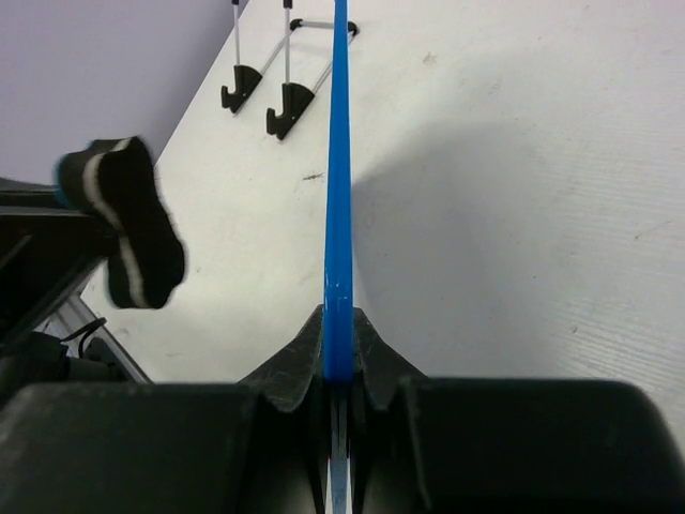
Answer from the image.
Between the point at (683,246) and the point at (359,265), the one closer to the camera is the point at (683,246).
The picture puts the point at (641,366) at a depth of 22.9 cm.
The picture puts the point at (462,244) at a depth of 32.3 cm.
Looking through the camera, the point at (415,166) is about 38.3 cm away.
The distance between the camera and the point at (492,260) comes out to 30.4 cm.
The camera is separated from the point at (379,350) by 10.0 cm.
